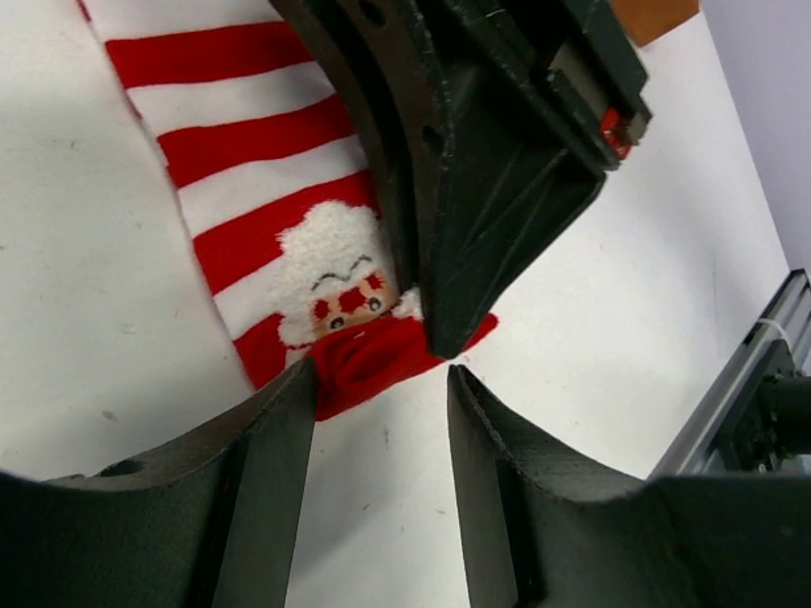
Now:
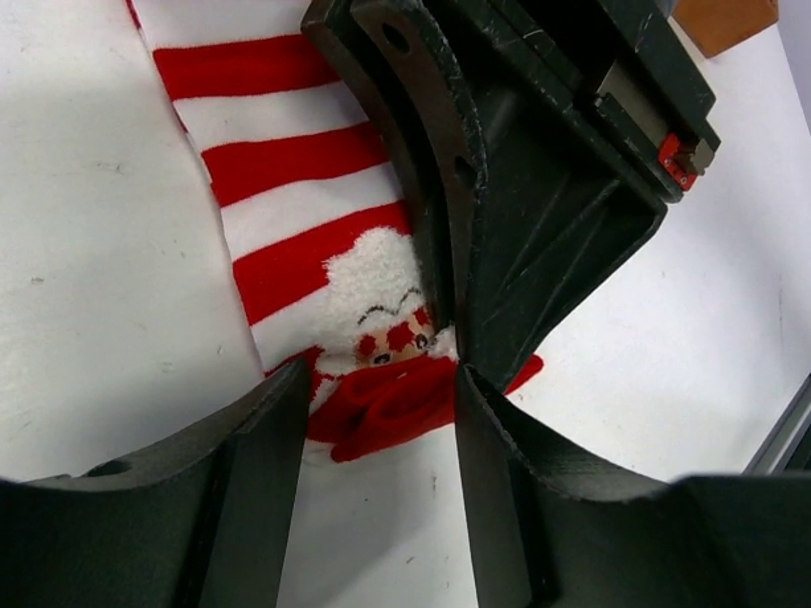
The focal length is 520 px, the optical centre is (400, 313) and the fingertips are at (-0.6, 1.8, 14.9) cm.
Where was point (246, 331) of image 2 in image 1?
[209, 301]
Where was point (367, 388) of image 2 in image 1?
[332, 354]
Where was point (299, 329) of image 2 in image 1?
[259, 296]
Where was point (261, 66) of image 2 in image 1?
[213, 55]
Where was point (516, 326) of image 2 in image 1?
[474, 286]
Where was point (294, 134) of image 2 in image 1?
[245, 118]
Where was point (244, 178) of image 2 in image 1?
[198, 160]
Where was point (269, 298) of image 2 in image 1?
[229, 270]
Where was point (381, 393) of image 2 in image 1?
[346, 358]
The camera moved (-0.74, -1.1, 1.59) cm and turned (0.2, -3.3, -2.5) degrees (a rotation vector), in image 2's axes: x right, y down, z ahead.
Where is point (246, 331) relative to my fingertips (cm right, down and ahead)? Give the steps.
In image 1: (209, 301)
Lens distortion: small
Corrected for the turn = (209, 301) rotated by (-0.2, 3.3, 2.5) degrees = (243, 296)
Disparity in y = 296 - 331 = -35 px
Pixels from centre = 296 - 313 = -17 px
Depth = (focal length · move down - pixels from centre · move ahead) / disparity = (520 · (-1.1) - (-17) · 1.59) / (-35) = (-572 - (-27.03)) / (-35) = -544.97 / (-35) = 15.6 cm
Right of the camera = (x - centre x) · depth / focal length = (246 - 400) · 15.6 / 520 = -4.6 cm
Down from the camera = (y - centre y) · depth / focal length = (331 - 313) · 15.6 / 520 = 0.5 cm
From the fingertips = (right, down, depth) - fingertips = (-4.6, 0.5, 15.6) - (-0.6, 1.8, 14.9) = (-4.0, -1.3, 0.7) cm
Between the fingers? maybe
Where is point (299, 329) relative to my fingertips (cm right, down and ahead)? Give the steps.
In image 1: (259, 296)
Lens distortion: small
Corrected for the turn = (259, 296) rotated by (-0.2, 3.3, 2.5) degrees = (292, 293)
Disparity in y = 293 - 329 = -36 px
Pixels from centre = 293 - 313 = -20 px
Depth = (focal length · move down - pixels from centre · move ahead) / disparity = (520 · (-1.1) - (-20) · 1.59) / (-36) = (-572 - (-31.8)) / (-36) = -540.2 / (-36) = 15.0 cm
Right of the camera = (x - centre x) · depth / focal length = (299 - 400) · 15.0 / 520 = -2.9 cm
Down from the camera = (y - centre y) · depth / focal length = (329 - 313) · 15.0 / 520 = 0.5 cm
From the fingertips = (right, down, depth) - fingertips = (-2.9, 0.5, 15.0) - (-0.6, 1.8, 14.9) = (-2.3, -1.3, 0.1) cm
Between the fingers? maybe
